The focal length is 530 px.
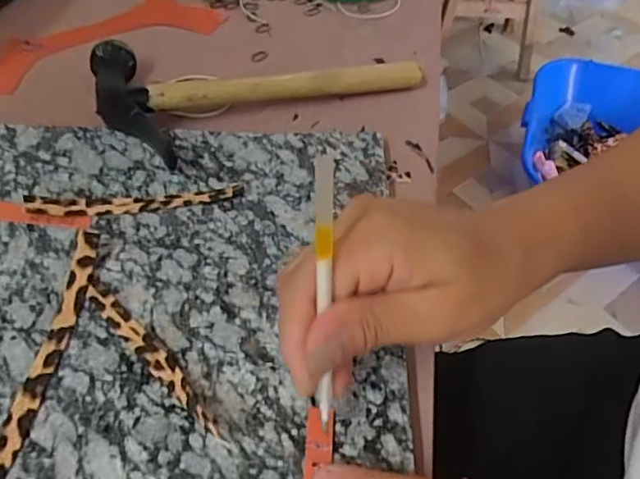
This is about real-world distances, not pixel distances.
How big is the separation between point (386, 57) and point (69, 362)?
0.343 metres

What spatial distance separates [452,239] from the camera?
0.208 m

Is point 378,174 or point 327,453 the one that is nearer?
point 327,453

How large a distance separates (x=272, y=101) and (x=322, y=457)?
0.259 meters

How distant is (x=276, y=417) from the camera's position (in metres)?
0.250

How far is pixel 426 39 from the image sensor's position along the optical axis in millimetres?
480

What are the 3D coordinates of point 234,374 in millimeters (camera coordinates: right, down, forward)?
(-42, 66, 263)

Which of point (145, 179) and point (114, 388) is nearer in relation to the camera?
point (114, 388)

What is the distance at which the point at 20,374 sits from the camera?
10.28 inches

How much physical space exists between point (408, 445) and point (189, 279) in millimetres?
144

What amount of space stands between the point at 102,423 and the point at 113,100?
0.228m

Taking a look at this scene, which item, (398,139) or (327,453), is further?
(398,139)

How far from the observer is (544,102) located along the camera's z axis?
1.329 m

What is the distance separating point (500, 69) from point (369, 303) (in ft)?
5.142

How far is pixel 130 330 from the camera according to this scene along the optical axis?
27.5cm

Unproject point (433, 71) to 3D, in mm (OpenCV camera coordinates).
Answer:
(95, -140, 444)

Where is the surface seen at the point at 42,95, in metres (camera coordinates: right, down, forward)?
(-0.219, -0.114, 0.421)

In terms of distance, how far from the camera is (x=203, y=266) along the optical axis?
30.3 cm

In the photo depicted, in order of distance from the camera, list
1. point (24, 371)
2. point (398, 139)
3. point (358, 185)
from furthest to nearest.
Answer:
point (398, 139), point (358, 185), point (24, 371)

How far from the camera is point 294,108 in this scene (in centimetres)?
40.4

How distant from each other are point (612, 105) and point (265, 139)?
130.4cm

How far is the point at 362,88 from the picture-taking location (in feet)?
1.350

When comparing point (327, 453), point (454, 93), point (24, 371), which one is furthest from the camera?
point (454, 93)
